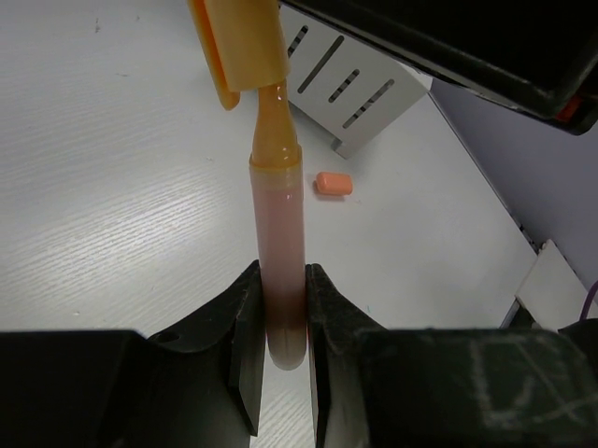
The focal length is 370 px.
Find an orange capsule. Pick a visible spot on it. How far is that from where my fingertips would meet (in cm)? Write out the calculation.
Where the fingertips would meet: pixel (287, 269), depth ≈ 14.9 cm
Orange capsule: pixel (337, 184), depth ≈ 39.3 cm
Ahead = object depth - fingertip depth = 39.3 - 14.9 = 24.4 cm
Right of the fingertips ≈ 4.5 cm
Down from the fingertips ≈ -6.4 cm
Straight-line distance = √(ahead² + right² + down²) = √(24.4² + 4.5² + (-6.4)²) = 25.6 cm
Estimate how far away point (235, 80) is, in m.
0.09
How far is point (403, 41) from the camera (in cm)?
7.3
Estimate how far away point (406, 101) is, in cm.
35.8
